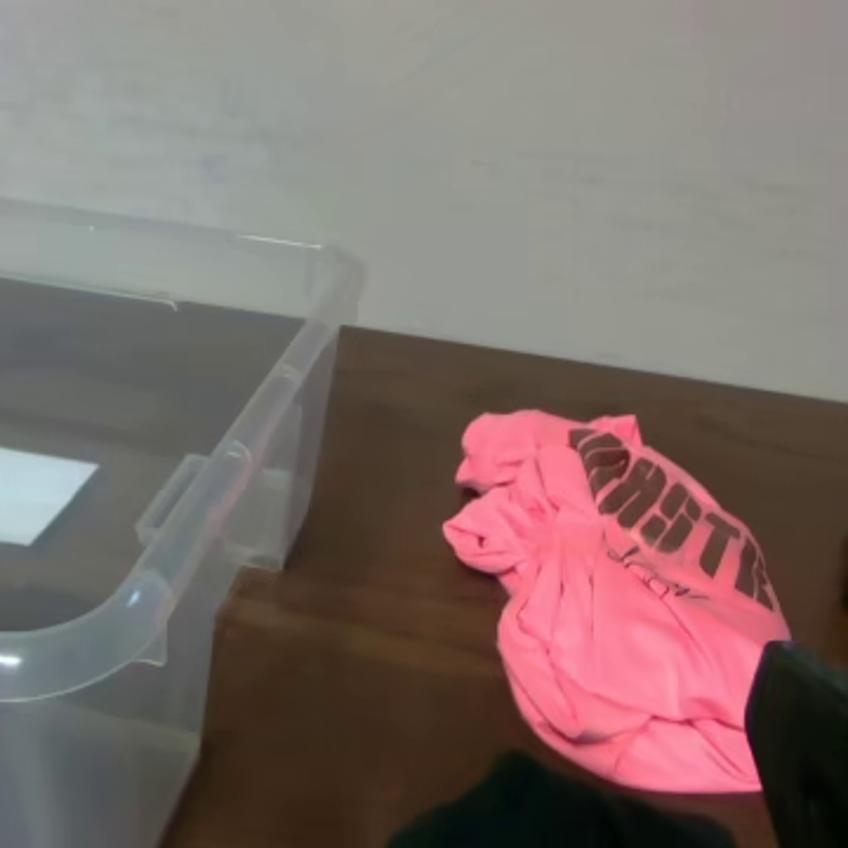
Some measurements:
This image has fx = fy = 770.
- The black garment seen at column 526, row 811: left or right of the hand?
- right
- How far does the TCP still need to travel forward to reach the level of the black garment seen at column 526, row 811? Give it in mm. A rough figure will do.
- about 106 mm
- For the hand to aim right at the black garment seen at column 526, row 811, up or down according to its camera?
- down
